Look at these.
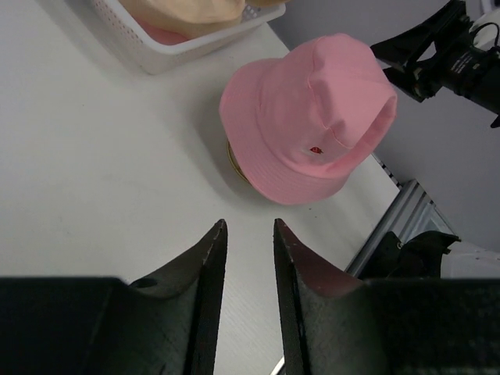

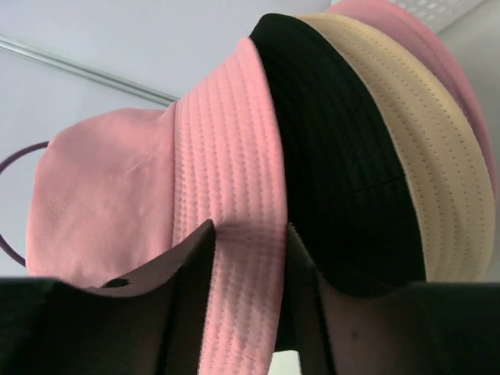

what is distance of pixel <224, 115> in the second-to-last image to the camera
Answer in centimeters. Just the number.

44.2

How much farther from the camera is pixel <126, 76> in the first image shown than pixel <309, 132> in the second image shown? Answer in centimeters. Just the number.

36.2

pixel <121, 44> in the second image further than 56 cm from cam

yes

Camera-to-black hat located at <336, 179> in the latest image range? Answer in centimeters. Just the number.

13.2

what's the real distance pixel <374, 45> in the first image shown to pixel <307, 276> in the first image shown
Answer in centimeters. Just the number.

49.2

